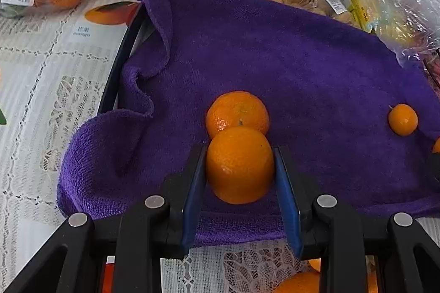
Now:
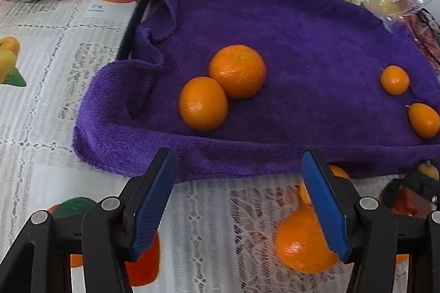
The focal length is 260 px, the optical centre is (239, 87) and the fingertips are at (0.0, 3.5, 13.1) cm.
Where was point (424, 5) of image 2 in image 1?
out of view
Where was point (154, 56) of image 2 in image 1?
[144, 102]
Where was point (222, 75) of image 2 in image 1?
[220, 130]
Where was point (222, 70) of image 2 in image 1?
[220, 124]
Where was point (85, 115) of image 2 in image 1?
[67, 176]
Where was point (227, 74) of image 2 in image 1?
[225, 128]
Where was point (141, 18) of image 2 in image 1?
[130, 49]
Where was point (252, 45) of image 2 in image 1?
[253, 86]
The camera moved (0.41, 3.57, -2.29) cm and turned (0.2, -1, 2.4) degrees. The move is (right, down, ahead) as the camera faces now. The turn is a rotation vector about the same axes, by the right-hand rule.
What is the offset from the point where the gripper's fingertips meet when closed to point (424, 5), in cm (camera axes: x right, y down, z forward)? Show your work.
Match in image 1: out of view, so can't triangulate
Depth by eye ≈ 20.8 cm
Right of the camera ≈ 19.0 cm
Down from the camera ≈ -8.5 cm
From the fingertips = (right, down, depth) - fingertips = (19.0, -8.5, 20.8) - (0.0, 3.5, 13.1) = (19.0, -12.0, 7.7) cm
Between the fingers? no
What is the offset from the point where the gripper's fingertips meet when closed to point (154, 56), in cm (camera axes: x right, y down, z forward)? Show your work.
Match in image 1: (144, 102)
Lens distortion: small
Corrected for the turn = (144, 102) rotated by (-0.2, 1, -2.4) degrees = (150, 107)
Disparity in y = 107 - 56 = 51 px
Pixels from centre = 107 - 87 = 20 px
Depth = (focal length × move down - pixels from centre × move ahead) / disparity = (260 × 3.57 - 20 × (-2.29)) / 51 = (928.2 - (-45.8)) / 51 = 974 / 51 = 19.1 cm
Right of the camera ≈ -6.5 cm
Down from the camera ≈ -2.3 cm
From the fingertips = (right, down, depth) - fingertips = (-6.5, -2.3, 19.1) - (0.0, 3.5, 13.1) = (-6.5, -5.8, 6.0) cm
Between the fingers? no
